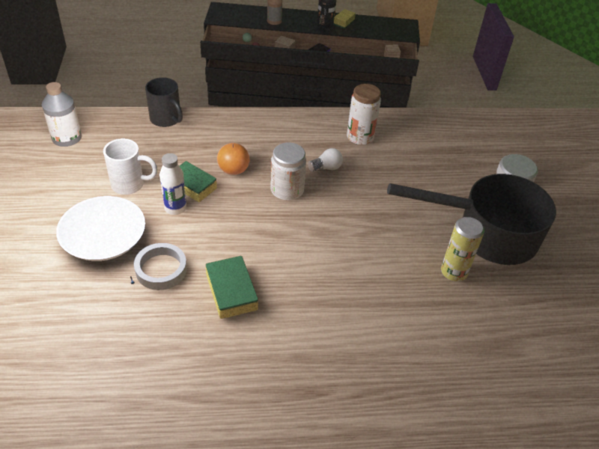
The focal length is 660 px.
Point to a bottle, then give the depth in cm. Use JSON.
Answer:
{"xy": [61, 117], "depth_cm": 143.6}

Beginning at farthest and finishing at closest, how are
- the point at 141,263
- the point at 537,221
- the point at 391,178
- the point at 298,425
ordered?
the point at 391,178
the point at 537,221
the point at 141,263
the point at 298,425

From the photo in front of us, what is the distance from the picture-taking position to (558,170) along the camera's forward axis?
1.527m

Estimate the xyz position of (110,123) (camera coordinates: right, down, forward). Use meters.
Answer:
(-0.447, -0.238, 1.559)

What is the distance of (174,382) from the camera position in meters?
1.104

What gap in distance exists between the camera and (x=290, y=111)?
162.7 cm

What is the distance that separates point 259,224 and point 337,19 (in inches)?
65.49

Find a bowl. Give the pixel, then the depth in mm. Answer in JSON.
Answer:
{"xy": [100, 228], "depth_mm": 1326}

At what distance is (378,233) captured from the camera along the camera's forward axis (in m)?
1.363

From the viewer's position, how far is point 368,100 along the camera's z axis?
4.781 ft

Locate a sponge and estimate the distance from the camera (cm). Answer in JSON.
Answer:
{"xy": [231, 286], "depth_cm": 120.7}

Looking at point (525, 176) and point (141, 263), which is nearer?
point (141, 263)

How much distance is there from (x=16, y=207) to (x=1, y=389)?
424 millimetres

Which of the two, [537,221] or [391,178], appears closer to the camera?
[537,221]

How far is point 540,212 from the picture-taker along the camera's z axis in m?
1.363

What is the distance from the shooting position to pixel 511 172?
57.53 inches

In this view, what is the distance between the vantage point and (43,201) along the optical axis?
137.4cm

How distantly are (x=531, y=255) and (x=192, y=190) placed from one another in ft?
2.319

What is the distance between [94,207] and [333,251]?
1.613ft

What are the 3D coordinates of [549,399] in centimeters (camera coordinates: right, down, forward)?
(42.4, 29.7, 112.0)
